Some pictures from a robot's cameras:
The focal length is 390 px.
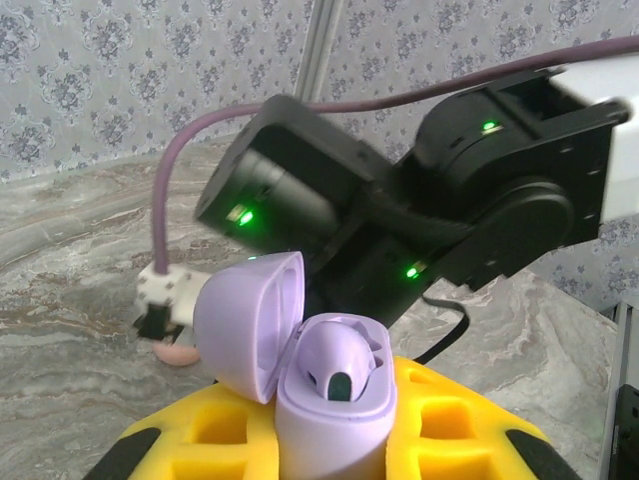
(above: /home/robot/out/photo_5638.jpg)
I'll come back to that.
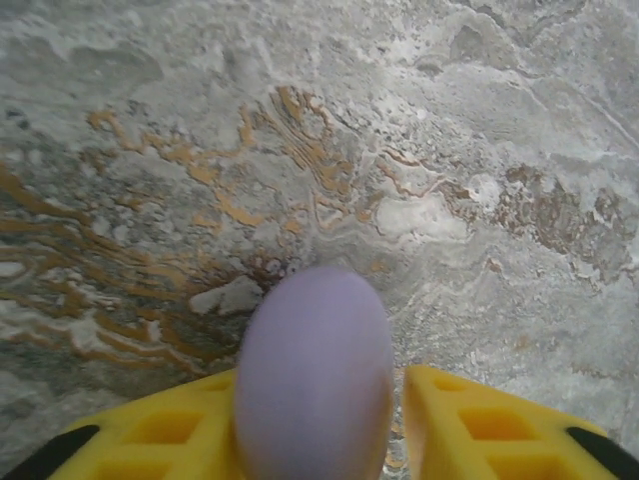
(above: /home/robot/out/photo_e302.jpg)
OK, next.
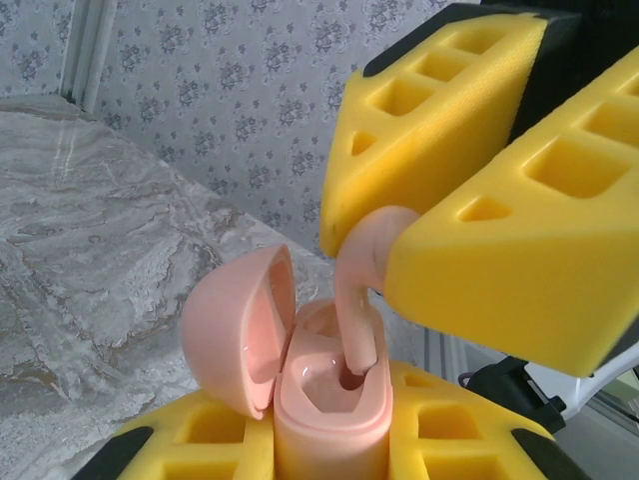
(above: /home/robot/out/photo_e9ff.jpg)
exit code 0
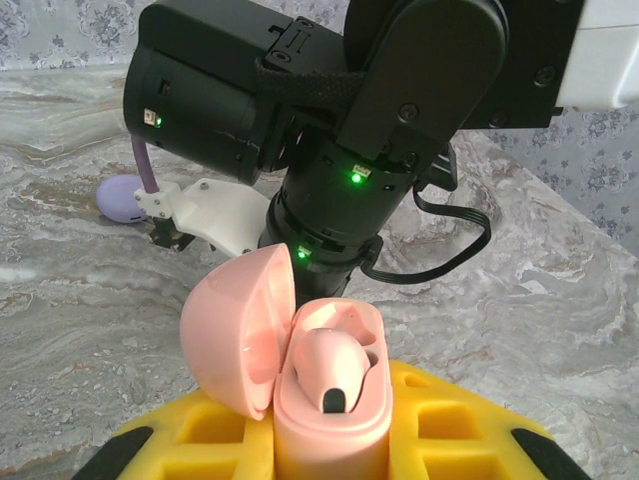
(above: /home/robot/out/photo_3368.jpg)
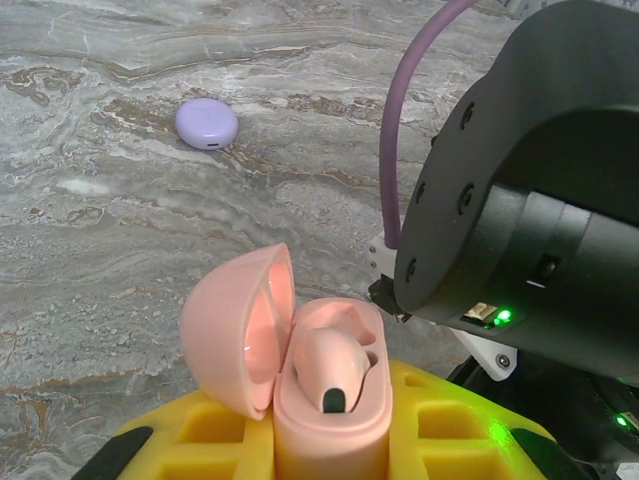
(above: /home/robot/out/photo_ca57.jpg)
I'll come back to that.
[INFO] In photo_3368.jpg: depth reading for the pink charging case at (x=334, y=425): 5.9 cm
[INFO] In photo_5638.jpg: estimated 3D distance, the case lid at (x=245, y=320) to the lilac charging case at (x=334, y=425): 2.0 cm
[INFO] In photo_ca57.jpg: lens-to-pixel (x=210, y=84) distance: 36.6 cm
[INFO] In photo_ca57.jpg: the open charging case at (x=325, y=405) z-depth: 6.1 cm
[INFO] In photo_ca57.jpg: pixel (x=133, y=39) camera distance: 37.7 cm
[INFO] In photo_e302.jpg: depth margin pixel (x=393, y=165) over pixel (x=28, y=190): 4.4 cm
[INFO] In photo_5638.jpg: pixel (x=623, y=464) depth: 39.8 cm
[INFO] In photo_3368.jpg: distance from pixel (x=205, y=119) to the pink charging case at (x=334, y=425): 13.6 cm
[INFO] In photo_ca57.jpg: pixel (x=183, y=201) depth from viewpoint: 28.7 cm
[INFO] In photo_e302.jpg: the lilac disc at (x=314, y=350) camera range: 6.4 cm
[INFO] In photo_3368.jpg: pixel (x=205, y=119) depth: 15.9 cm
